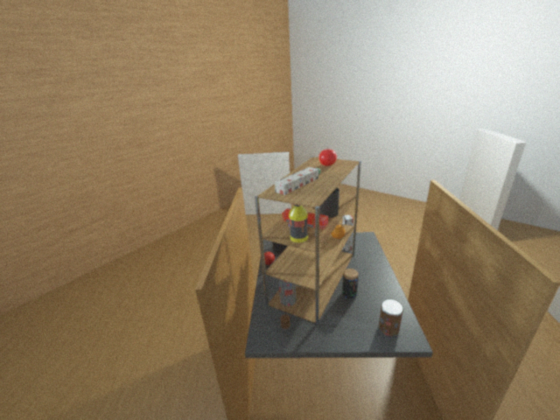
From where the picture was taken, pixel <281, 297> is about 46.8 inches away.
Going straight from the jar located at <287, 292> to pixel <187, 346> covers 47.9 inches.
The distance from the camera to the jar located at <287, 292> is 45.6 inches.
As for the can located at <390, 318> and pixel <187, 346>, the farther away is pixel <187, 346>.
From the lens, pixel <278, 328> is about 43.5 inches away.
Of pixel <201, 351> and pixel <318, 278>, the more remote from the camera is pixel <201, 351>.
